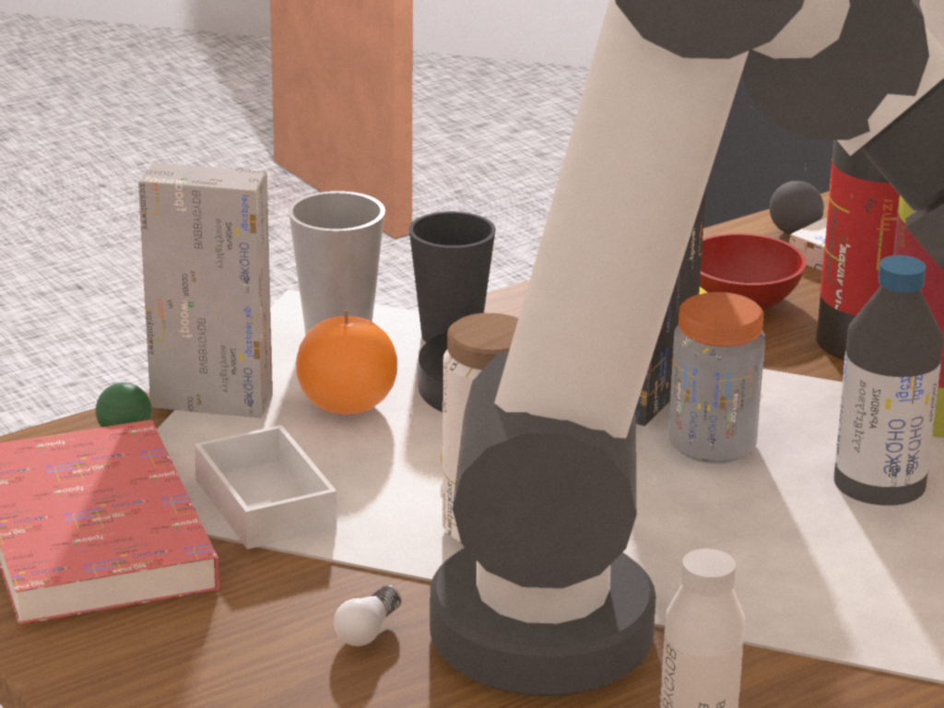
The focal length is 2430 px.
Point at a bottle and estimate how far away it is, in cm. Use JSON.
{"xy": [890, 390], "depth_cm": 161.9}
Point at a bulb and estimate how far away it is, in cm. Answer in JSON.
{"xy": [365, 616], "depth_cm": 149.0}
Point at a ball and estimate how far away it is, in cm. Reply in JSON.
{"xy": [123, 405], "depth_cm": 170.3}
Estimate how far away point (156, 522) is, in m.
1.580
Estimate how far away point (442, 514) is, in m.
1.612
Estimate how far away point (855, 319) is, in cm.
163.4
